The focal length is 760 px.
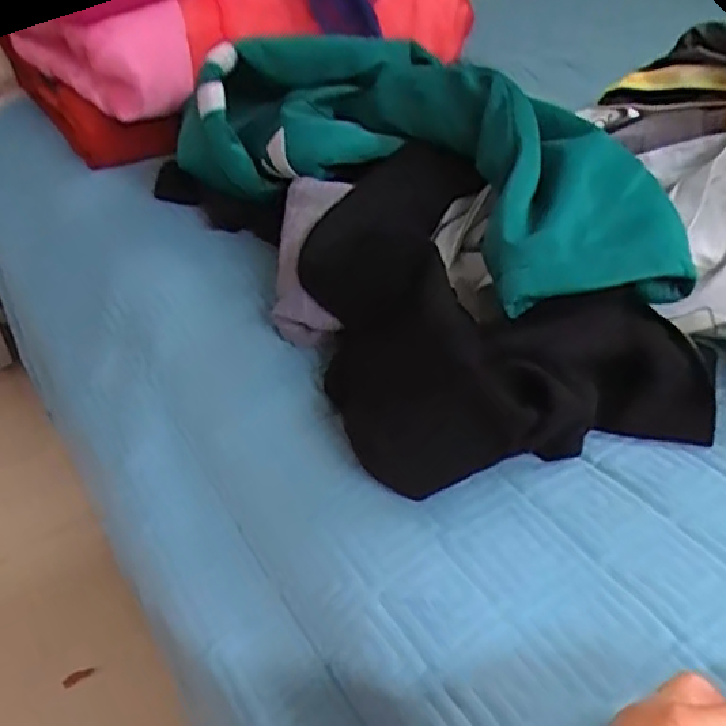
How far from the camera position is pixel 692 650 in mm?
428

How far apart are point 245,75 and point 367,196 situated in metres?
0.189

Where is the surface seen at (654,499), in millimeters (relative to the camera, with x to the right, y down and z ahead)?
(198, 93, 519)

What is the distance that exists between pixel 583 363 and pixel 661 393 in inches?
2.64

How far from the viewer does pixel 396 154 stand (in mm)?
679

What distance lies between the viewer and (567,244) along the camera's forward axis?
0.508 m

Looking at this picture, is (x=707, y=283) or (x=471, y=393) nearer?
(x=471, y=393)

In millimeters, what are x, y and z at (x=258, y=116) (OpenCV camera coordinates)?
(-102, -243, 751)

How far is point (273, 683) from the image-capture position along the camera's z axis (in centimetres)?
50.7

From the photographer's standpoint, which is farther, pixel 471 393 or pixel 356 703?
pixel 471 393

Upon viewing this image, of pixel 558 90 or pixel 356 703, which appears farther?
pixel 558 90

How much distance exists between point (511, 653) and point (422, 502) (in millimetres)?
121

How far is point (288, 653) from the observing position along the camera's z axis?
503 mm

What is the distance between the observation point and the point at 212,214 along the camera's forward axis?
80.4cm

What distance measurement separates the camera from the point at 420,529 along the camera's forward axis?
1.652 ft

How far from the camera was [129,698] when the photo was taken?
3.004 ft

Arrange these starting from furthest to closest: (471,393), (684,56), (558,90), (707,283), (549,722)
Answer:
(558,90), (684,56), (707,283), (471,393), (549,722)

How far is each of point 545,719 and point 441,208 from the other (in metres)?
0.380

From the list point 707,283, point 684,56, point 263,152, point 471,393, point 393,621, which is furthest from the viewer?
point 263,152

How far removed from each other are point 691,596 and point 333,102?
56.6cm

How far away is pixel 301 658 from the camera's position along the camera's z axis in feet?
1.631

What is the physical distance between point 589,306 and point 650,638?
0.705ft

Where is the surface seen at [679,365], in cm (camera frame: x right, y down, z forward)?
(22.4, 0.1, 54.1)
